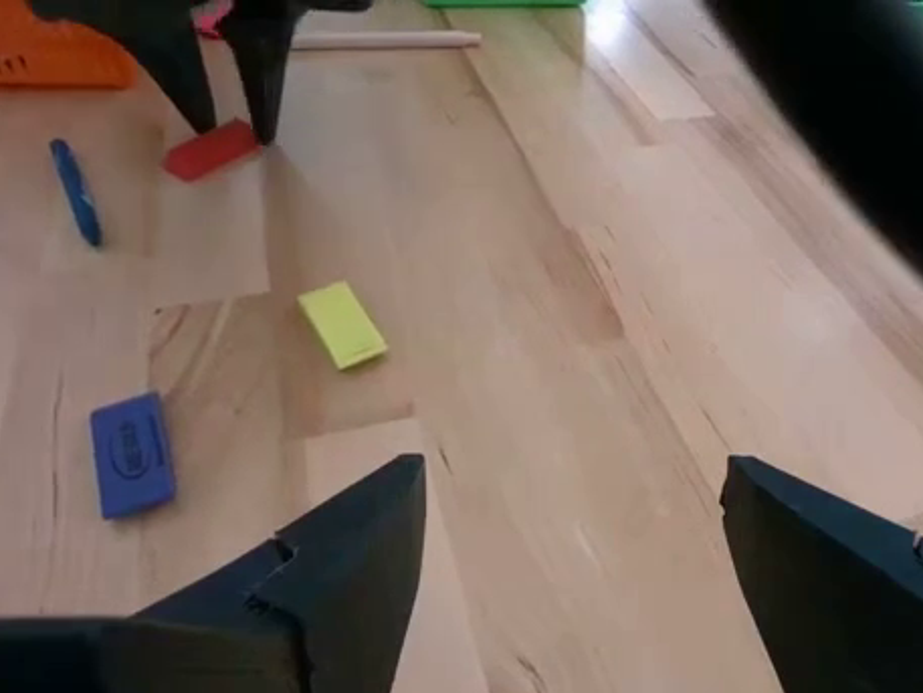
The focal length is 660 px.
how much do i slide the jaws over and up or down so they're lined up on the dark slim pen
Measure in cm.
left: 22.6 cm, up: 3.3 cm
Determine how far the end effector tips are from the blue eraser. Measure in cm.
18.0 cm
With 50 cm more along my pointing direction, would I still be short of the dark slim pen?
nope
